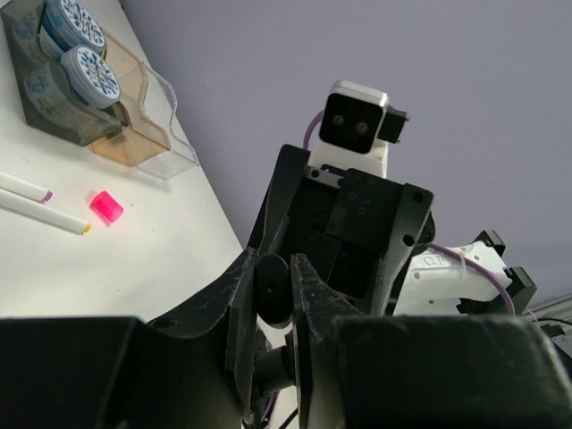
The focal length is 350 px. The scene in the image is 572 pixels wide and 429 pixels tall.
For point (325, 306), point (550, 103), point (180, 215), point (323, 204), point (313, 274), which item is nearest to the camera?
point (325, 306)

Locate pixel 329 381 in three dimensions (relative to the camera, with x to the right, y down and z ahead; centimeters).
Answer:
(0.4, 1.4, 3.0)

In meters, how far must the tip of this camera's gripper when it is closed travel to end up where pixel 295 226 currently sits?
0.094

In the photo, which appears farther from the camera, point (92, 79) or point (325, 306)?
point (92, 79)

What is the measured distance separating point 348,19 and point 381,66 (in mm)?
119

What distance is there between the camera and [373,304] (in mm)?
181

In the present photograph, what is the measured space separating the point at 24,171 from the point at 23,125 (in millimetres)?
56

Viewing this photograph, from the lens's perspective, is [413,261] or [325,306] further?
[413,261]

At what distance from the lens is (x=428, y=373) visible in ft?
0.100

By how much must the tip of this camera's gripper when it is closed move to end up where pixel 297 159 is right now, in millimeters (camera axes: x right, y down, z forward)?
(12, -57, 89)

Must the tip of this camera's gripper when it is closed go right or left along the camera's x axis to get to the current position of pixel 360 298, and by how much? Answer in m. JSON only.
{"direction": "right", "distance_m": 0.053}

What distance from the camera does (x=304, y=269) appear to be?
0.116 meters

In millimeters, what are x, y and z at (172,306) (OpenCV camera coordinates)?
(-150, 112, 451)

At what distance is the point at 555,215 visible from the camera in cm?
71.1

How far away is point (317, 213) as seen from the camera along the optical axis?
0.247 m

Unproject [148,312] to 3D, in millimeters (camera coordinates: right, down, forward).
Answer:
(-162, 107, 403)

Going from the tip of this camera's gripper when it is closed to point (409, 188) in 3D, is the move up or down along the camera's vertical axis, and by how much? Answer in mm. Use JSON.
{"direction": "up", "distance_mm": 37}

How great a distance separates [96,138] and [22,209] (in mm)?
140

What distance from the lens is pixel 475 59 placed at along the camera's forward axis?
27.11 inches

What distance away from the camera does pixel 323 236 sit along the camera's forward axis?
0.786ft

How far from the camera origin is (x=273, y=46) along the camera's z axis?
0.747 metres

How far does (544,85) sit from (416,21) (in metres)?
0.279

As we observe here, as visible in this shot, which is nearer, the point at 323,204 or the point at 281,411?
the point at 323,204

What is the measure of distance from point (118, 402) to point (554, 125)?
87.1cm

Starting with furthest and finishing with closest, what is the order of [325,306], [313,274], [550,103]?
1. [550,103]
2. [313,274]
3. [325,306]

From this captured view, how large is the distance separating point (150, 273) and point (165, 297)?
0.118 ft

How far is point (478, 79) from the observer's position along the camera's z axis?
69.3cm
